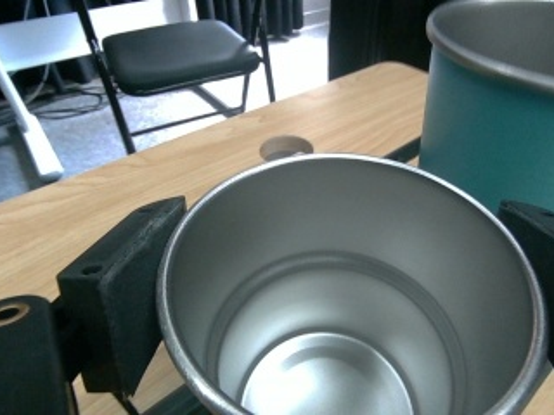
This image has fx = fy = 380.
Q1. hey which is further back, the table at pixel (42, 225) or the teal cup at pixel (544, 111)
Tell me briefly.
A1. Looks like the table.

Q2. What's the straight distance from the steel cup at pixel (354, 286) over to the table at pixel (42, 225)? Tell me briefly.
A2. Straight line: 26.4 cm.

Q3. What is the direct line distance between the teal cup at pixel (544, 111) and pixel (374, 173)? Tell me briefly.
A3. ~4.5 cm

Q4. Estimate the depth separation of pixel (362, 37) relative to pixel (374, 173). Tell me briefly.
A4. By about 124.3 cm.

Q5. Quick sanity check: pixel (127, 120) more than 340 cm out from the camera?
A5. no

Q6. From where this photo was taken, how far away is the steel cup at pixel (354, 286)? Tell me briefly.
A6. 11.2 cm, roughly.

Q7. Report the depth value at pixel (87, 109). Tell me briefly.
A7. Depth: 174.9 cm.

